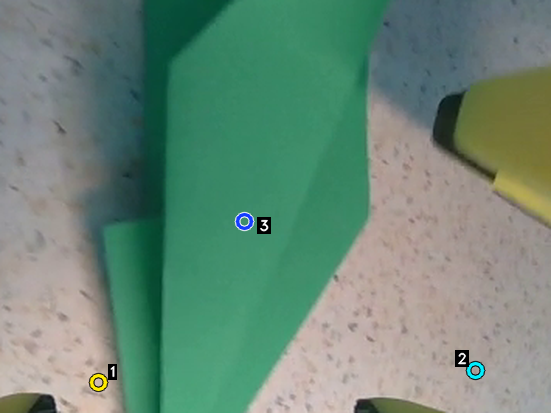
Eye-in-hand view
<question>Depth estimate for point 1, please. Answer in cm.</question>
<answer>15.0 cm</answer>
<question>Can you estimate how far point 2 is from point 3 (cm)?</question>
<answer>18.1 cm</answer>
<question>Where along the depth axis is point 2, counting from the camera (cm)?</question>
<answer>28.5 cm</answer>
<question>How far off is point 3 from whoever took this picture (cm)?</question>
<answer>14.8 cm</answer>
